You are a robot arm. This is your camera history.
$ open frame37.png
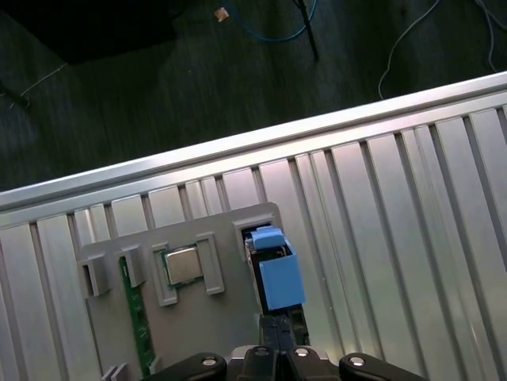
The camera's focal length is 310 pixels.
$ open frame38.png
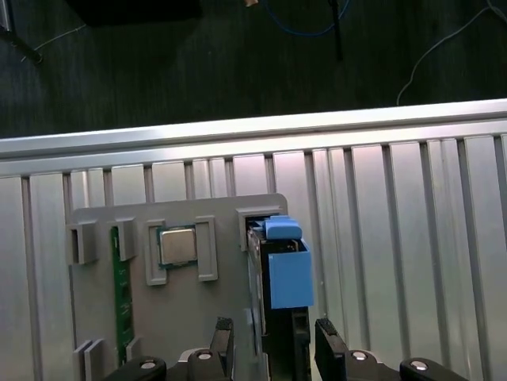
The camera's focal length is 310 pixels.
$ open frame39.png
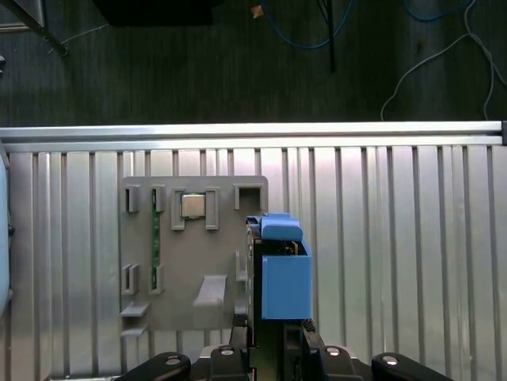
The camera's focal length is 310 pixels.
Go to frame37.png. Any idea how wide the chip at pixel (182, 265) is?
About 32 millimeters across.

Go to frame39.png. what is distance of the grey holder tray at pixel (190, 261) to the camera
Estimated at 441 millimeters.

